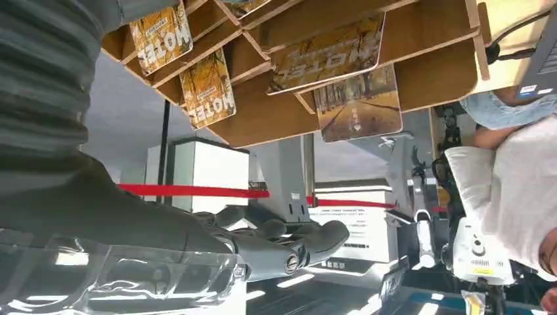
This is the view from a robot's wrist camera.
the cards at (337, 53) depth ... 13.0 cm
foreground pick, point (249, 177) vs the rack at (263, 118) ... The rack at (263, 118)
point (213, 152) camera range ... 335.0 cm
depth reading for point (222, 106) ... 20.1 cm
